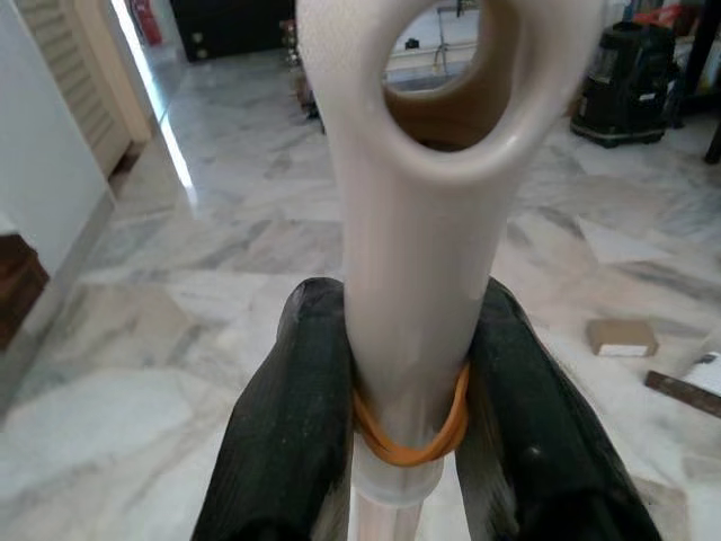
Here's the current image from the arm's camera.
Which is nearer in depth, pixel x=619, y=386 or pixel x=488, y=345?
pixel x=488, y=345
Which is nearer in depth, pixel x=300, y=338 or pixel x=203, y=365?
pixel x=300, y=338
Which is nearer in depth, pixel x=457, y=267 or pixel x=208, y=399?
pixel x=457, y=267
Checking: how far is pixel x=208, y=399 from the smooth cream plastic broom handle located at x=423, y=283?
107.9 centimeters
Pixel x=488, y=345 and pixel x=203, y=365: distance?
114.7 centimeters
